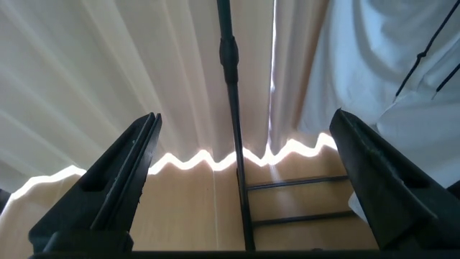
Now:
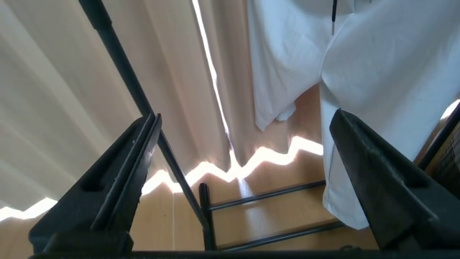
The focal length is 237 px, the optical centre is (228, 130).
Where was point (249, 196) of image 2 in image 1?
[279, 180]
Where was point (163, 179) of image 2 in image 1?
[205, 158]
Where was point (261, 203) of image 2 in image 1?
[288, 188]
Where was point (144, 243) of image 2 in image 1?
[191, 211]
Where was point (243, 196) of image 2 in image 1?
[274, 180]
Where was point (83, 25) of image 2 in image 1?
[185, 49]
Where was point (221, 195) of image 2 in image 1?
[254, 177]
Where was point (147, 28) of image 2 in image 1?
[234, 52]
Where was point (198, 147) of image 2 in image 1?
[244, 138]
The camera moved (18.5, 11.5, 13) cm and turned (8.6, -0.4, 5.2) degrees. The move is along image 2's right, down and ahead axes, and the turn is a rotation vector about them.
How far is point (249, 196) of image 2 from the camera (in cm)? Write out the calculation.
In image 1: (279, 180)
Lens distortion: small
With the camera's turn undone = (279, 180) rotated by (-8.6, 0.4, -5.2) degrees = (289, 213)
Shift in x = 289 - 249 = 40 px
Pixels from centre = 289 - 228 = 61 px
Depth = (focal length * move right - pixels from centre * move ahead) / shift = (237 * 18.5 - 61 * 13) / 40 = (4384.5 - 793) / 40 = 3591.5 / 40 = 89.8 cm
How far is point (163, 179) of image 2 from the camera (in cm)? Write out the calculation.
In image 1: (205, 158)
Lens distortion: small
With the camera's turn undone = (205, 158) rotated by (-8.6, 0.4, -5.2) degrees = (210, 197)
Shift in x = 210 - 163 = 47 px
Pixels from centre = 210 - 228 = -18 px
Depth = (focal length * move right - pixels from centre * move ahead) / shift = (237 * 18.5 - (-18) * 13) / 47 = (4384.5 - (-234)) / 47 = 4618.5 / 47 = 98.3 cm
